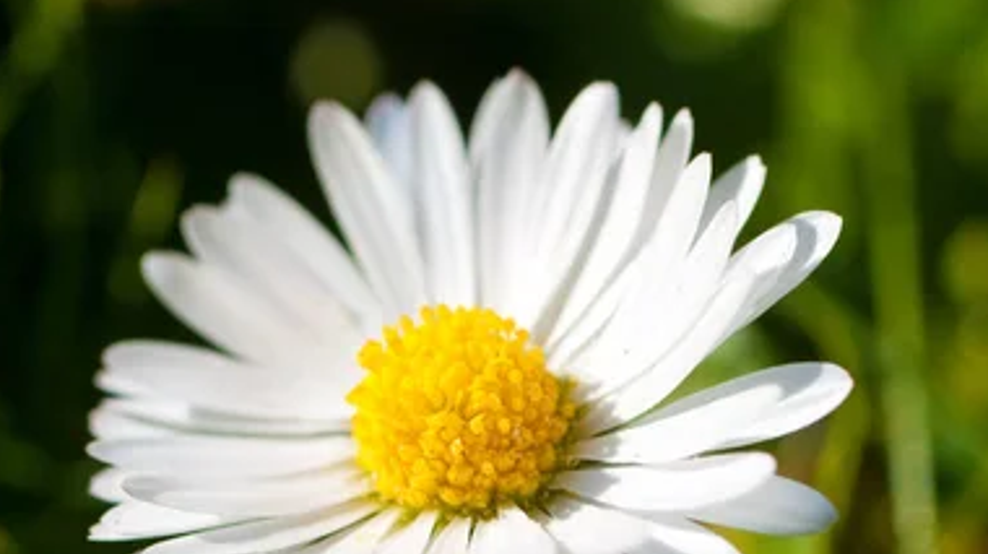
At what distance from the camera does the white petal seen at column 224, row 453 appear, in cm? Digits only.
8.3
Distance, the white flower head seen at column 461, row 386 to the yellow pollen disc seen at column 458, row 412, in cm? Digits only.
0.1
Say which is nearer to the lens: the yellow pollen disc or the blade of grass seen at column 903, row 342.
yellow pollen disc
